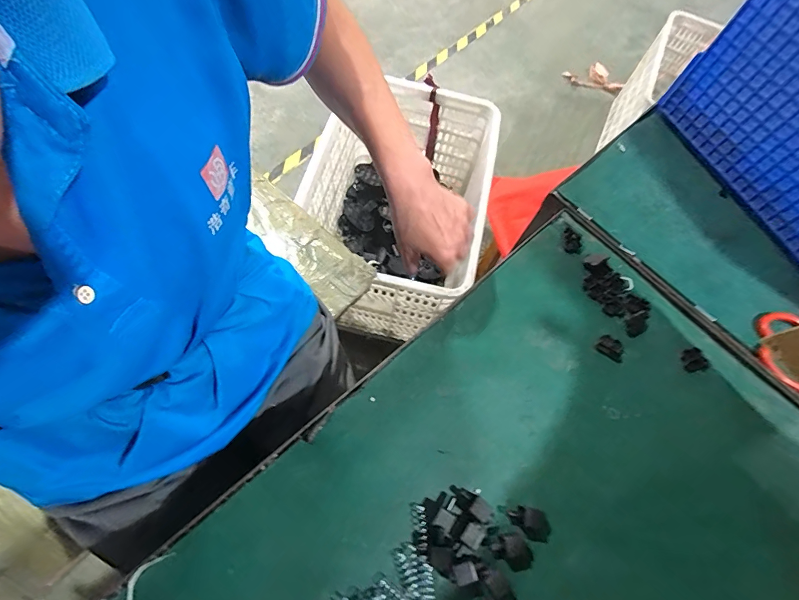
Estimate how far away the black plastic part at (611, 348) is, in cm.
48.2
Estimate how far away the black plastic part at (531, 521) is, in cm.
38.8
